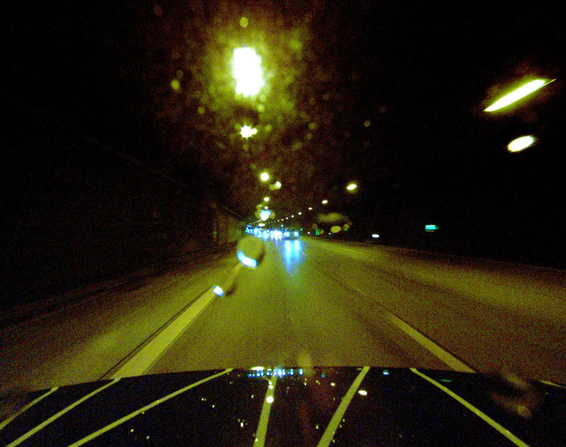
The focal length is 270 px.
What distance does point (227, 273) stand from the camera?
1076 centimetres

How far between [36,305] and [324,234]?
48.5m

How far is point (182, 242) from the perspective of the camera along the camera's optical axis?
15007 mm

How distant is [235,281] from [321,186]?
1786cm

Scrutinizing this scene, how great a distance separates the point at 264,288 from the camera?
7.69 meters

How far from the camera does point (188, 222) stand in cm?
1627

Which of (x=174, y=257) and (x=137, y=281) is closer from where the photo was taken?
(x=137, y=281)

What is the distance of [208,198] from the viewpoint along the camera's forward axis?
64.5 ft

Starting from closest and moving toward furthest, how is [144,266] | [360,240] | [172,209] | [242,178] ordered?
[144,266] < [172,209] < [242,178] < [360,240]

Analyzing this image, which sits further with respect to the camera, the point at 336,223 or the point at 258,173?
the point at 336,223

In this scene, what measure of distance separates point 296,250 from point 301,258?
17.8 ft

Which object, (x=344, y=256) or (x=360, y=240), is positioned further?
(x=360, y=240)

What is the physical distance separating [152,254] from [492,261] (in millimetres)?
14909

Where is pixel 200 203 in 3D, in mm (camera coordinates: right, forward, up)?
(-5907, 18983, 1421)

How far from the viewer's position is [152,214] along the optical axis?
11.4 m

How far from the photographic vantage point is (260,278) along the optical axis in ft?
30.2

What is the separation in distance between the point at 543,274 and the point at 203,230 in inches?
716

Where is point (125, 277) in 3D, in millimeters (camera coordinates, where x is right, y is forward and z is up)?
(-5508, 9111, -1899)

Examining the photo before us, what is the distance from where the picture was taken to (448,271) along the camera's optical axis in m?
9.83

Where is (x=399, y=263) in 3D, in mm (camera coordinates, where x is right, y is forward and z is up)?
(5314, 12132, -1829)

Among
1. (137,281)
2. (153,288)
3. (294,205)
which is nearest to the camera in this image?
(153,288)

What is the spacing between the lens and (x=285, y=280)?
8757 mm

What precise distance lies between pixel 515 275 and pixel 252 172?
14524 mm
